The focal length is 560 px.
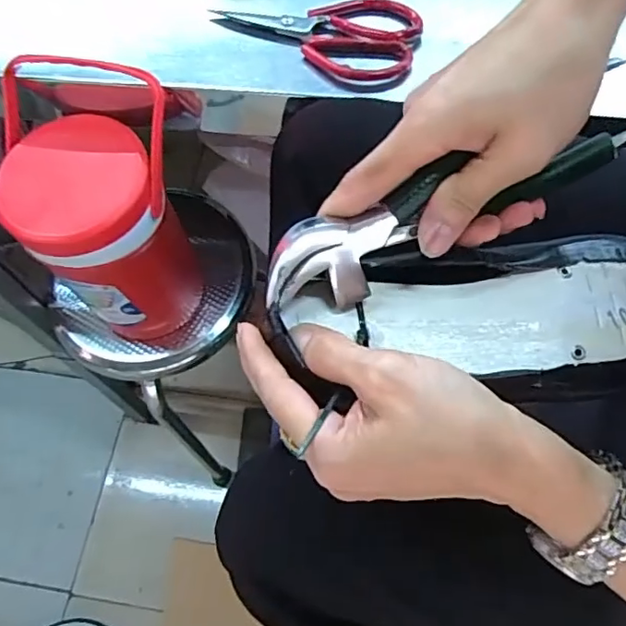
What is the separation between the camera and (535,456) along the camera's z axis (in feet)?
0.718

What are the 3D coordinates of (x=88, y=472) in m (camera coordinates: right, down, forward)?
(-0.443, 0.314, 1.119)

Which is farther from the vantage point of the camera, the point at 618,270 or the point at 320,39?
the point at 320,39

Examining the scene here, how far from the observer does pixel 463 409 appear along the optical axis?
0.219 m

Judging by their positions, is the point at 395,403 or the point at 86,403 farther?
the point at 86,403

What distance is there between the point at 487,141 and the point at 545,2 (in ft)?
0.187

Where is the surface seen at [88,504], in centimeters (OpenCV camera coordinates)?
(-43.4, 36.9, 109.5)

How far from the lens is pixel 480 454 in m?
0.219

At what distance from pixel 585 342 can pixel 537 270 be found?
1.62 inches

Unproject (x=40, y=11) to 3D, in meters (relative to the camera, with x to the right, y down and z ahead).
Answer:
(-0.307, -0.339, 0.623)

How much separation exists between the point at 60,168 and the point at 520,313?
0.436m

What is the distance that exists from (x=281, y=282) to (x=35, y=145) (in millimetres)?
391

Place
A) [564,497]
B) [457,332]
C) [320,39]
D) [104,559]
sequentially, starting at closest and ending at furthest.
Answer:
[564,497]
[457,332]
[320,39]
[104,559]

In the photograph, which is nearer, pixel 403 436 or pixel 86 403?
pixel 403 436

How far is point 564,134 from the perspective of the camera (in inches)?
8.97

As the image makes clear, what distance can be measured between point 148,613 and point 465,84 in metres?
1.057

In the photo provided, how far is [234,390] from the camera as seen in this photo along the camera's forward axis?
46.16 inches

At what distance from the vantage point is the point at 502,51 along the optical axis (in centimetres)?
22.5

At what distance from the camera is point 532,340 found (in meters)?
0.265

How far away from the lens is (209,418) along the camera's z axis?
3.780 ft

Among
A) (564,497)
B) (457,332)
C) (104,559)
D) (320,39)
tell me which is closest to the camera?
(564,497)

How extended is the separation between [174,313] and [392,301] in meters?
0.465

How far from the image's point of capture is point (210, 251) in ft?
2.448
